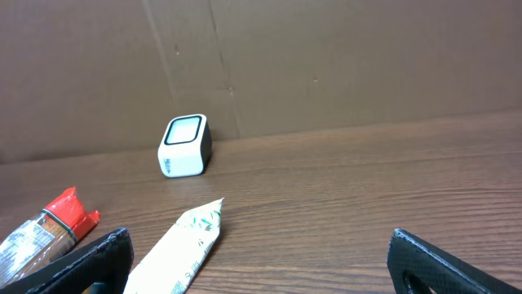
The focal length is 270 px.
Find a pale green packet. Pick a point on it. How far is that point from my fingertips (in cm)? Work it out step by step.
Where the fingertips would meet: pixel (258, 243), depth: about 9.5 cm
Pale green packet: pixel (164, 273), depth: about 28.0 cm
Forward = object depth - fingertip depth = 28.0 - 9.5 = 18.5 cm
Right of the fingertips: about -10.0 cm
Down from the fingertips: about 10.1 cm
Total distance = sqrt(forward^2 + right^2 + down^2) = sqrt(18.5^2 + (-10.0)^2 + 10.1^2) = 23.3 cm
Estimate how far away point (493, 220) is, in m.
0.302
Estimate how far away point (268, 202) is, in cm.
40.7
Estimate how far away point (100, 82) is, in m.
0.653
